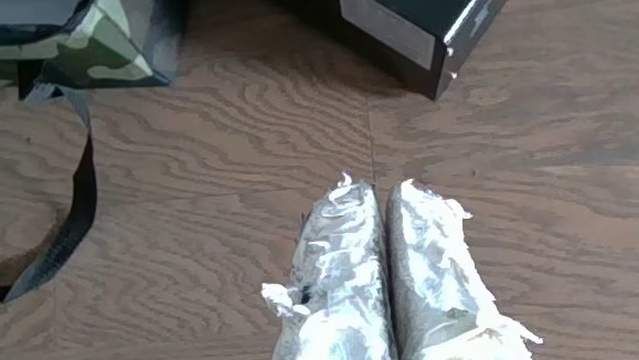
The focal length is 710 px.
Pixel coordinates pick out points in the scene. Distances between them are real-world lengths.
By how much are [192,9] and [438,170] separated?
282mm

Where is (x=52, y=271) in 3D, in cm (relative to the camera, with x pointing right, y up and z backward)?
(-24.5, -8.4, -64.2)

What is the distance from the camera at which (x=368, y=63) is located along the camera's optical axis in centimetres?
67.0

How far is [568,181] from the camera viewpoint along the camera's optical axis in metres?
0.627

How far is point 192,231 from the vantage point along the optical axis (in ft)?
2.112

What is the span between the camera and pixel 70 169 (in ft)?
2.194

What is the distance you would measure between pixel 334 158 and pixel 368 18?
0.137m

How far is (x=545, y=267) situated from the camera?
60.9cm

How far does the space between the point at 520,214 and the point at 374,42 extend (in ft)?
0.640

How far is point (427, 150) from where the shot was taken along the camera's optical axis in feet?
2.115

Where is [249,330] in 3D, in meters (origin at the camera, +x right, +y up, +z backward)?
(-0.062, -0.133, -0.615)

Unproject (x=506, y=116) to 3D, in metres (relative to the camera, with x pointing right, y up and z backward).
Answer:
(0.167, 0.056, -0.646)

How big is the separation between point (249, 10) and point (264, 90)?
8.2 centimetres

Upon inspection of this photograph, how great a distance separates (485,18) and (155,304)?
37.5 cm

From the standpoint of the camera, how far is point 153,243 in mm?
644

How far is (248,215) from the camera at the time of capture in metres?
0.643

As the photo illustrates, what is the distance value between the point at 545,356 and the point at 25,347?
1.508 ft

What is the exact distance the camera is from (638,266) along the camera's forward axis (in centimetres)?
60.3
